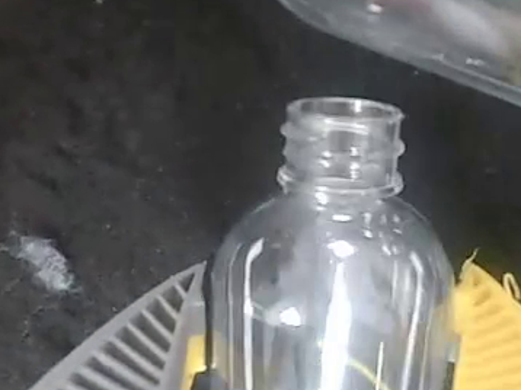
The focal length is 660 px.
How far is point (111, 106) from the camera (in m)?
0.13
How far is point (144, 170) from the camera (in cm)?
13.3
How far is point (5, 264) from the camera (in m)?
0.14
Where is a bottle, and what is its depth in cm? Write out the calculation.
Pixel: (332, 281)
Edges: (211, 324), (450, 325)
Size in pixels = √((450 - 211)² + (325 - 324)²) = 239 px
True size ≈ 4.2 cm
Distance = focal length × true size / size in pixels = 660 × 4.2 / 239 = 11.6 cm
